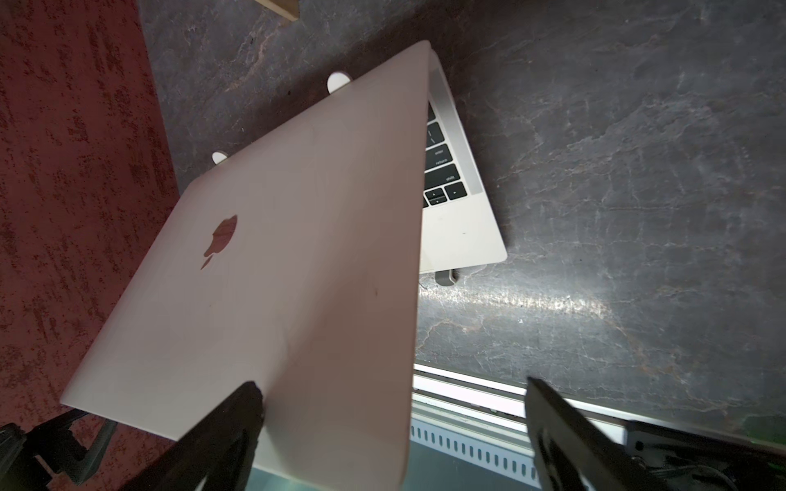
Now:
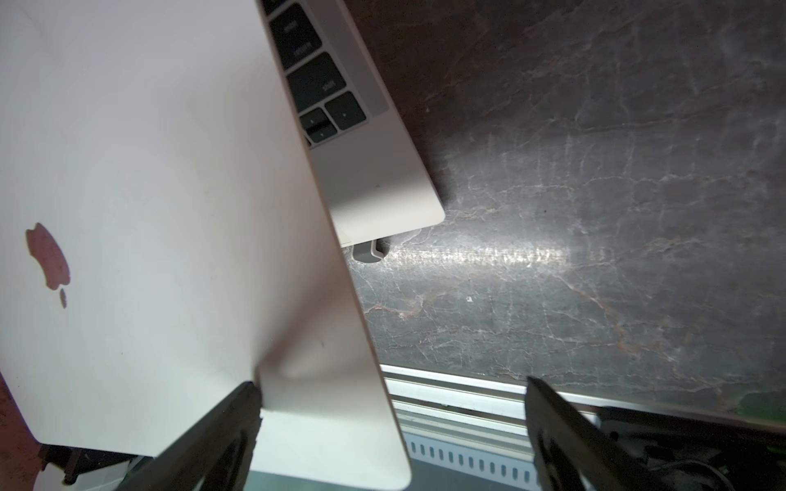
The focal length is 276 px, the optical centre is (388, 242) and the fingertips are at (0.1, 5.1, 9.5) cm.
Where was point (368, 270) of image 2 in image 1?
[442, 291]
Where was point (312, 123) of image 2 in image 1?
[433, 195]
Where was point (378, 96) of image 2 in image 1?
[476, 184]
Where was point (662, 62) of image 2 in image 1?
[660, 172]
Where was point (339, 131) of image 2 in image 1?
[448, 201]
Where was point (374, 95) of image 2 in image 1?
[474, 184]
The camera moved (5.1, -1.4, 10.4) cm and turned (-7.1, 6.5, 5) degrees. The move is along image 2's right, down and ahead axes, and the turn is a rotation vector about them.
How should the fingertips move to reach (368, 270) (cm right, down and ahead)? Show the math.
Same point in image 1: (442, 291)
Lens distortion: small
Corrected for the turn = (442, 291) rotated by (7.1, -6.5, -5) degrees = (412, 252)
Parallax in x = 412 − 368 = 44 px
Pixels from centre = 412 − 388 = 24 px
Depth = (focal length × move right − pixels from centre × move ahead) ÷ parallax = (276 × 5.1 − 24 × 10.4) ÷ 44 = (1407.6 − 249.6) ÷ 44 = 1158 ÷ 44 = 26.3 cm
Right of the camera ≈ -1.9 cm
Down from the camera ≈ 2.5 cm
Offset = (right, down, depth) − fingertips = (-1.9, 2.5, 26.3) − (0.1, 5.1, 9.5) = (-2.0, -2.6, 16.8) cm
Is that point where the fingertips would close? no
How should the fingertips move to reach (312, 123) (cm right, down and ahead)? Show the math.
Same point in image 1: (433, 195)
Lens distortion: small
Corrected for the turn = (433, 195) rotated by (7.1, -6.5, -5) degrees = (396, 157)
Parallax in x = 396 − 312 = 84 px
Pixels from centre = 396 − 388 = 8 px
Depth = (focal length × move right − pixels from centre × move ahead) ÷ parallax = (276 × 5.1 − 8 × 10.4) ÷ 84 = (1407.6 − 83.2) ÷ 84 = 1324.4 ÷ 84 = 15.8 cm
Right of the camera ≈ -4.3 cm
Down from the camera ≈ -6.3 cm
Offset = (right, down, depth) − fingertips = (-4.3, -6.3, 15.8) − (0.1, 5.1, 9.5) = (-4.4, -11.4, 6.3) cm
Is that point where the fingertips would close? no
